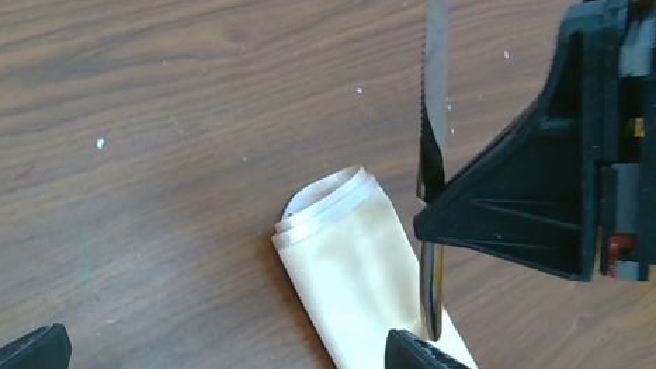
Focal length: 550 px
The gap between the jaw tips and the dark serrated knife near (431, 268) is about 18.2 cm.
